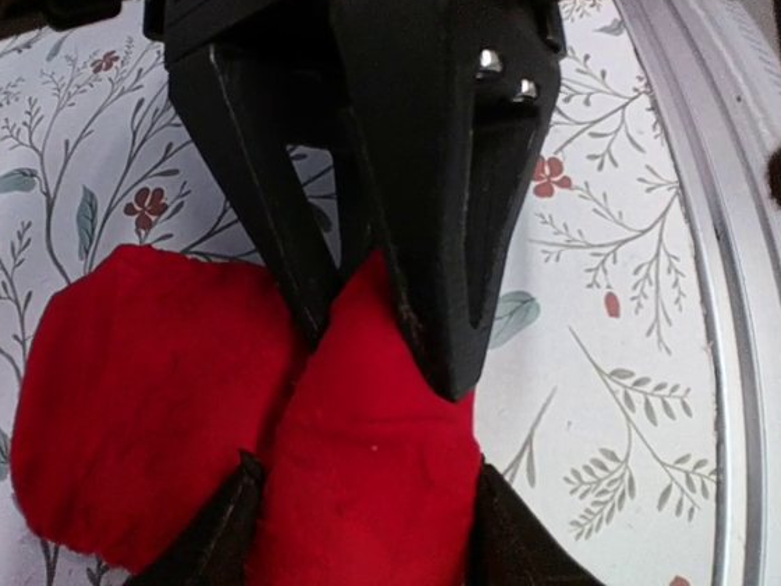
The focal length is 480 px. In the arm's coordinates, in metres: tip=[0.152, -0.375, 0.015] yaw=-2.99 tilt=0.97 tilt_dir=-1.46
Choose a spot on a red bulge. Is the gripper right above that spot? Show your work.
Red bulge: pixel (368, 433)
Spot straight below the gripper: (365, 485)
Error right in the image ≈ -0.001 m
Error up in the image ≈ 0.008 m
Image right, in the arm's axes = (cos(yaw), sin(yaw)) = (cos(-2.99), sin(-2.99)) = (-0.989, -0.151)
Image up, in the arm's axes = (-sin(yaw), cos(yaw)) = (0.151, -0.989)
Move = error right × image right + error up × image up = -0.001 × (-0.989, -0.151) + 0.008 × (0.151, -0.989) = (0.002, -0.008) m
New position = tip + move = (0.152, -0.375) + (0.002, -0.008) = (0.154, -0.383) m
Length of the move = √(0.002² + (-0.008)²) = 0.008 m
Lined up (within 0.02 m)? 0.008 < 0.02, so yes
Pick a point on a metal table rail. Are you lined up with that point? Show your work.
Metal table rail: pixel (745, 335)
Spot straight below the gripper: (365, 485)
Error right in the image ≈ 0.130 m
Error up in the image ≈ 0.033 m
Image right, in the arm's axes = (cos(yaw), sin(yaw)) = (cos(-2.99), sin(-2.99)) = (-0.989, -0.151)
Image up, in the arm's axes = (-sin(yaw), cos(yaw)) = (0.151, -0.989)
Move = error right × image right + error up × image up = 0.130 × (-0.989, -0.151) + 0.033 × (0.151, -0.989) = (-0.124, -0.052) m
New position = tip + move = (0.152, -0.375) + (-0.124, -0.052) = (0.028, -0.427) m
Length of the move = √((-0.124)² + (-0.052)²) = 0.134 m
Lined up (within 0.02 m)? 0.134 ≥ 0.02, so no
